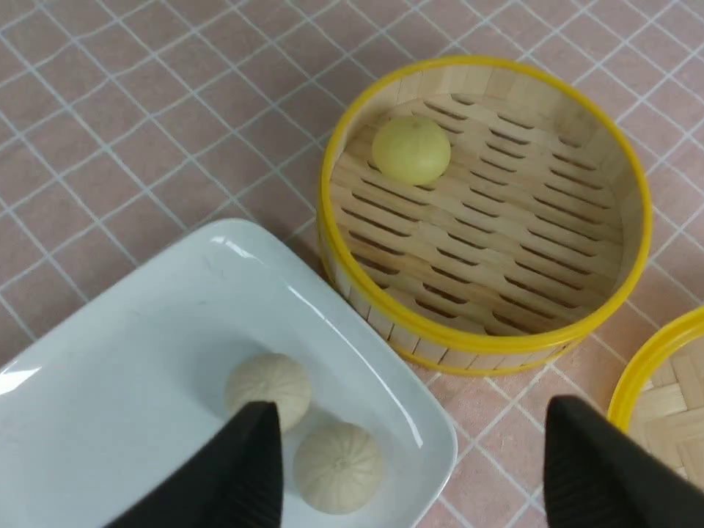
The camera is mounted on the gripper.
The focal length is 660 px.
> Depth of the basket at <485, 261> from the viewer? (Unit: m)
Roughly 0.466 m from the viewpoint.
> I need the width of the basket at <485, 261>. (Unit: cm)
Around 22.3 cm across.
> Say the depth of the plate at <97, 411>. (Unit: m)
I'd estimate 0.422 m.
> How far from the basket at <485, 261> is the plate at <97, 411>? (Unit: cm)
27.3 cm
